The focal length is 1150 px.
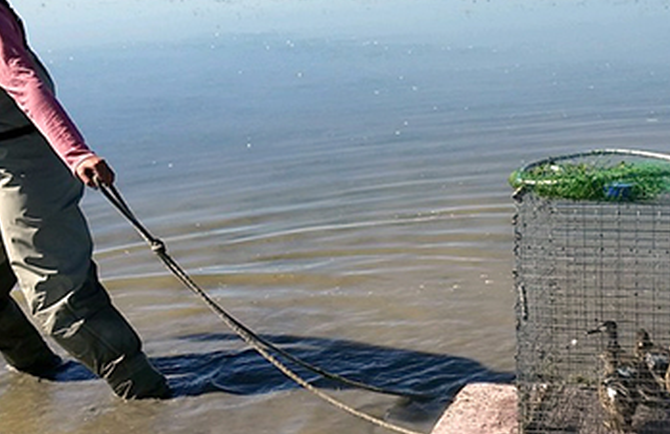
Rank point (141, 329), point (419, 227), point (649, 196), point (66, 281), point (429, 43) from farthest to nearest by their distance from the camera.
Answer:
point (429, 43)
point (419, 227)
point (141, 329)
point (66, 281)
point (649, 196)

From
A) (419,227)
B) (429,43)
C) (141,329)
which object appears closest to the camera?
(141,329)

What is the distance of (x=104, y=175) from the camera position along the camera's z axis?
19.0ft

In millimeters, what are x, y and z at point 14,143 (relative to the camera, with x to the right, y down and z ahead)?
(-1731, -408, 6533)

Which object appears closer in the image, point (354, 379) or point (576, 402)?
point (576, 402)

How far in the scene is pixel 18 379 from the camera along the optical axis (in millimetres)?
7629

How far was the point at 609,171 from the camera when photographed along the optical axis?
17.5ft

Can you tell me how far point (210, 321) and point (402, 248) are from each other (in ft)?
6.17

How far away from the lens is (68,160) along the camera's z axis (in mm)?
5884

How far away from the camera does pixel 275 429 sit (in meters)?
6.56

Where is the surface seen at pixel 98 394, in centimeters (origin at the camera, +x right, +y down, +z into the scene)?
(-142, 108, 728)

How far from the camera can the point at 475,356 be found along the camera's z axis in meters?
7.37

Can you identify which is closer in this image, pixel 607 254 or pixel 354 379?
pixel 354 379

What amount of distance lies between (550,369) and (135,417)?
95.3 inches

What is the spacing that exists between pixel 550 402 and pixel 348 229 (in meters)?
4.50

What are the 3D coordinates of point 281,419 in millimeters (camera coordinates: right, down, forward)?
(-295, 1150, 6672)

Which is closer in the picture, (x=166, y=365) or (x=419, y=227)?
(x=166, y=365)

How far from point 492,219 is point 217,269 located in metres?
2.42

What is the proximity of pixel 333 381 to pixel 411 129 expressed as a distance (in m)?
7.12

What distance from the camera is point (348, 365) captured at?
24.2 ft

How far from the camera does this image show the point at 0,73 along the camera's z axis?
6176 millimetres

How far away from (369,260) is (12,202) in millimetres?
3473

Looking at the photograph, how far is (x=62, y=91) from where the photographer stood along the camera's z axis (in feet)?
61.3
